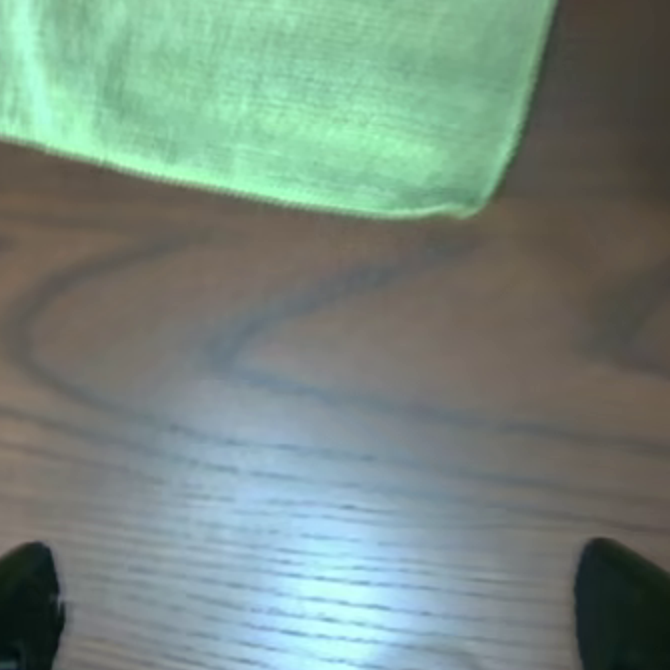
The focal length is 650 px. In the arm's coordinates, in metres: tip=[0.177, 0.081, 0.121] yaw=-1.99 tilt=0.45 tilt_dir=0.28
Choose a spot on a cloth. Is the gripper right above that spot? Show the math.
Cloth: pixel (321, 103)
Going straight down, the gripper lands at: (429, 420)
Error right in the image ≈ -0.039 m
Error up in the image ≈ 0.111 m
Image right, in the arm's axes = (cos(yaw), sin(yaw)) = (cos(-1.99), sin(-1.99)) = (-0.407, -0.913)
Image up, in the arm's axes = (-sin(yaw), cos(yaw)) = (0.913, -0.407)
Move = error right × image right + error up × image up = -0.039 × (-0.407, -0.913) + 0.111 × (0.913, -0.407) = (0.117, -0.010) m
Target = tip + move = (0.177, 0.081) + (0.117, -0.010) = (0.294, 0.071) m
Length of the move = √(0.117² + (-0.010)²) = 0.117 m
Lined up (within 0.02 m)? 0.117 ≥ 0.02, so no
